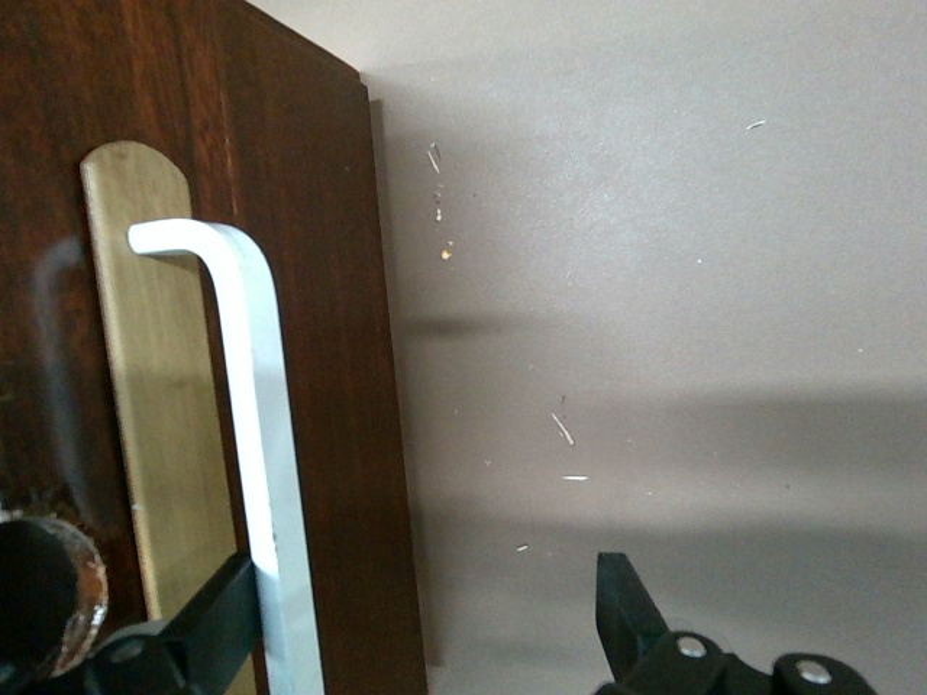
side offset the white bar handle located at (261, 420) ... left: 4.0 centimeters
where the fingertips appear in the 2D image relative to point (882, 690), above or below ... above
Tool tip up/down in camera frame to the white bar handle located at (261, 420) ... up
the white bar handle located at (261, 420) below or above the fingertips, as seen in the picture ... above
